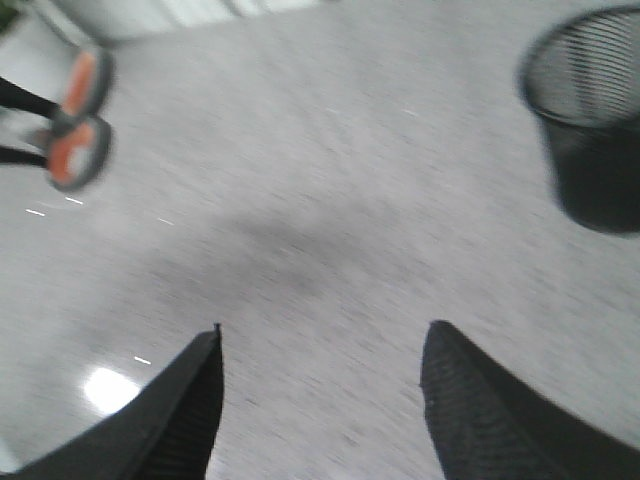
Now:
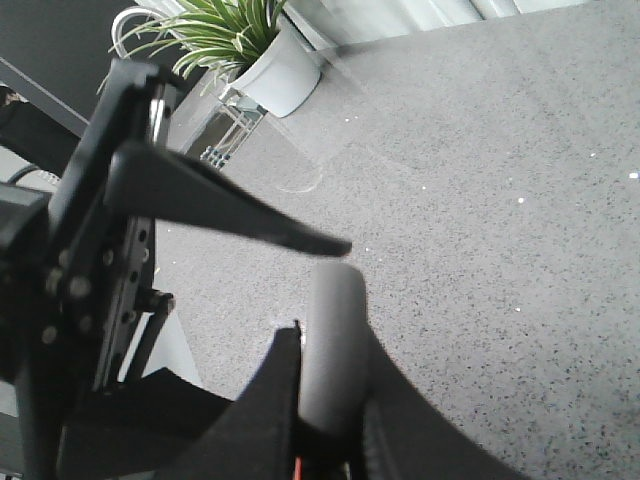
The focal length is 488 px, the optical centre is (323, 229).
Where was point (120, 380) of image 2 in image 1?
moved
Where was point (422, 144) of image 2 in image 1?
[193, 119]
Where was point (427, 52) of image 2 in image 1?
[192, 44]
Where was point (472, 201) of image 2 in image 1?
[241, 159]
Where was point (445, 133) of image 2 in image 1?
[214, 109]
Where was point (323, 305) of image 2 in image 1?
moved
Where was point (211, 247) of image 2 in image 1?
out of view
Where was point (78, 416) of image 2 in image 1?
moved
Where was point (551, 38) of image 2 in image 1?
[297, 32]
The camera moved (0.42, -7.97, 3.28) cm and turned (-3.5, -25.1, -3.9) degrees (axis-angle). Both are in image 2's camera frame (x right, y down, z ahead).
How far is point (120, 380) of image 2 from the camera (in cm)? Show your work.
In image 1: it moved, so can't triangulate
Estimated depth ≈ 19.2 cm
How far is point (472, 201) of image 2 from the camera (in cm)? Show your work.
In image 1: (241, 159)
Lens distortion: small
With the camera's turn undone = (241, 159) rotated by (3.5, 25.1, 3.9) degrees = (465, 127)
Disparity in y = 127 - 201 = -74 px
Pixels from centre = 127 - 229 = -102 px
Depth = (focal length × move down - pixels from centre × move ahead) / disparity = (488 × (-7.97) - (-102) × 3.28) / (-74) = (-3889.36 - (-334.56)) / (-74) = -3554.8 / (-74) = 48.0 cm
